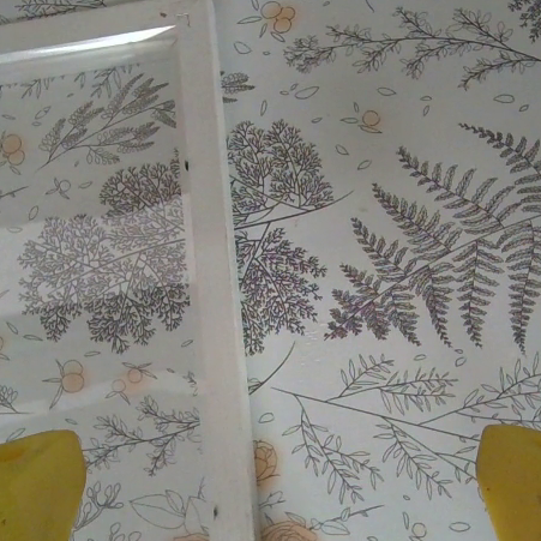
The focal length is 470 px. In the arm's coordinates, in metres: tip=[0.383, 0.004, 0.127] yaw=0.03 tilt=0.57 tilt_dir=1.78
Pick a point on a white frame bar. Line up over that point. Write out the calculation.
White frame bar: pixel (16, 44)
Going straight down, the gripper lands at: (308, 384)
Gap right in the image: about -0.143 m
Gap up in the image: about 0.169 m
Image right, in the arm's axes = (cos(yaw), sin(yaw)) = (cos(0.03), sin(0.03)) = (1.000, 0.030)
Image up, in the arm's axes = (-sin(yaw), cos(yaw)) = (-0.030, 1.000)
Move = gap right * image right + gap up * image up = -0.143 * (1.000, 0.030) + 0.169 * (-0.030, 1.000) = (-0.148, 0.165) m
New position = tip + move = (0.383, 0.004) + (-0.148, 0.165) = (0.235, 0.169) m
Length of the move = sqrt((-0.148)^2 + 0.165^2) = 0.222 m
Lined up already (within 0.02 m)? 0.222 >= 0.02, so no
